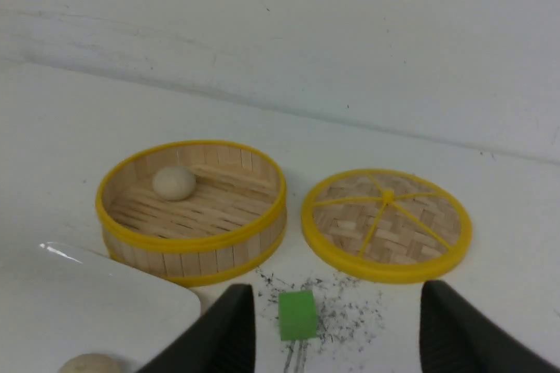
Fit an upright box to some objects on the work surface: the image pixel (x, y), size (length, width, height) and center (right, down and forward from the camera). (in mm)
1. green block: [298, 316]; [36, 33, 34]; [17, 132, 472] mm

